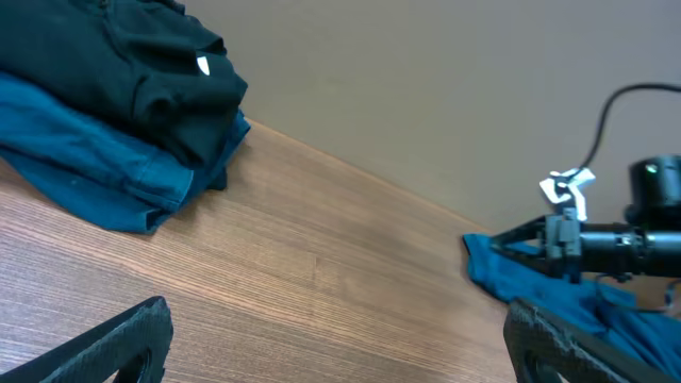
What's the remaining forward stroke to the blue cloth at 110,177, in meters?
Approx. 0.190m
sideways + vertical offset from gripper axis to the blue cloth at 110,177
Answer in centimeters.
Left: 19.2cm and down: 4.2cm
